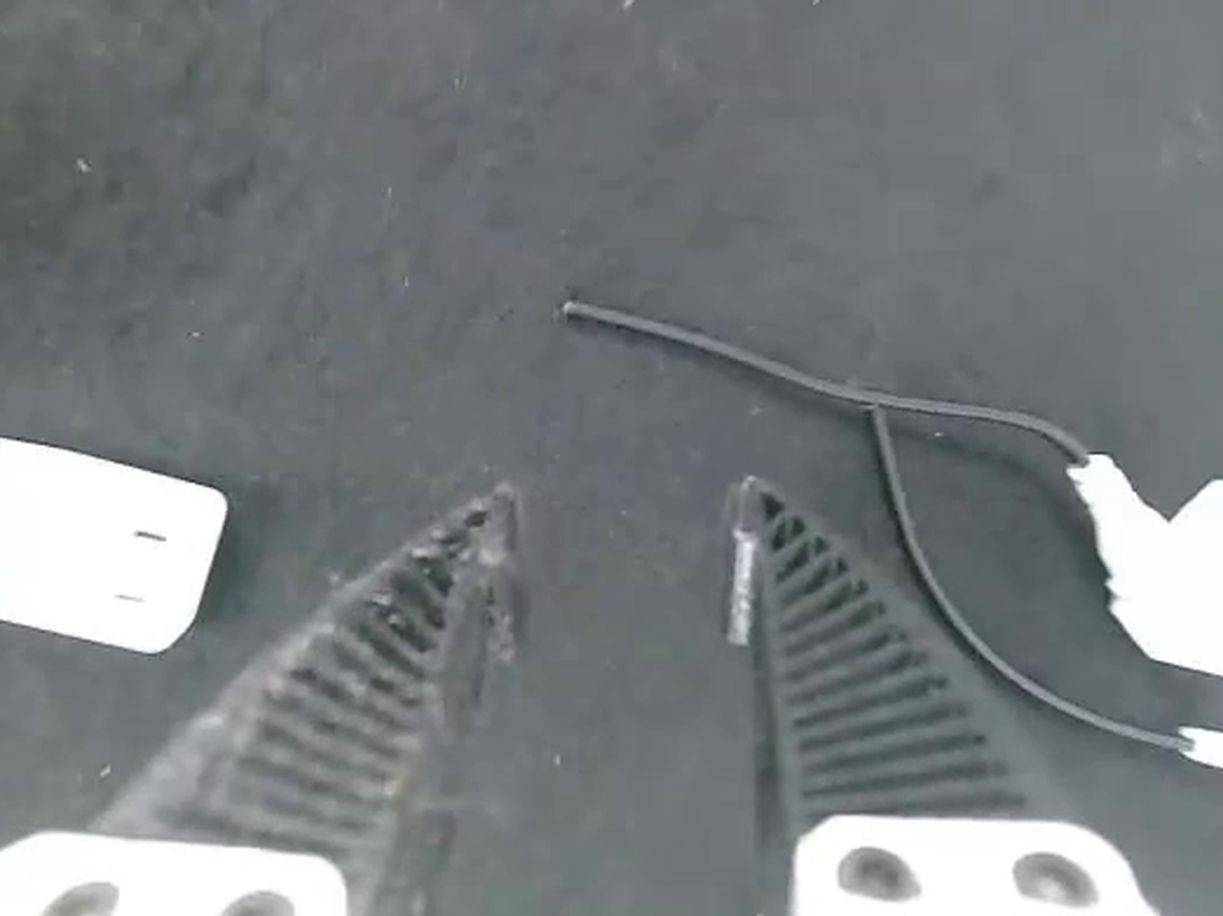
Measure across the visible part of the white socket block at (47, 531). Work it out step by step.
Physical size ≈ 3.3 cm
Edge pixels: (28, 624), (64, 452)
Apparent size = √((64 - 28)² + (624 - 452)²) = 176 px
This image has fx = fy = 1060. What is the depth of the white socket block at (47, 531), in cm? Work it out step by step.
Depth = focal length × physical size / apparent size = 1060 × 3.3 / 176 = 19.9 cm
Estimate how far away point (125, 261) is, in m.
0.205
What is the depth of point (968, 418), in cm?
24.9
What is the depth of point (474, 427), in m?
0.221
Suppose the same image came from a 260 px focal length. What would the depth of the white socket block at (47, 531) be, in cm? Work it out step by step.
Depth = focal length × physical size / apparent size = 260 × 3.3 / 176 = 4.9 cm
